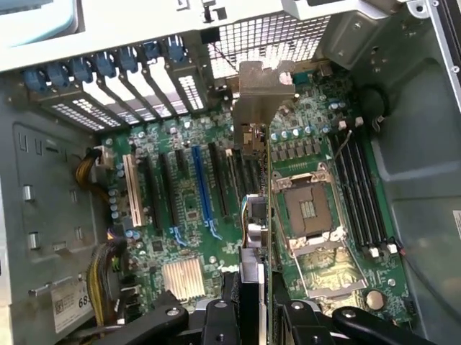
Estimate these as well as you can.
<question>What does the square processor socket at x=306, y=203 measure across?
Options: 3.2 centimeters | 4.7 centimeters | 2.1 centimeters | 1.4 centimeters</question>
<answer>4.7 centimeters</answer>
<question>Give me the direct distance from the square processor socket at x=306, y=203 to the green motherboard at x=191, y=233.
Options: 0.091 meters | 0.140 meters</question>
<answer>0.140 meters</answer>
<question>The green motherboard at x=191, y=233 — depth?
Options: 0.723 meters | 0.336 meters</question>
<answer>0.336 meters</answer>
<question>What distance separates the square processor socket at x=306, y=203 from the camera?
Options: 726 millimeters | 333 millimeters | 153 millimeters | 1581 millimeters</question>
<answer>333 millimeters</answer>
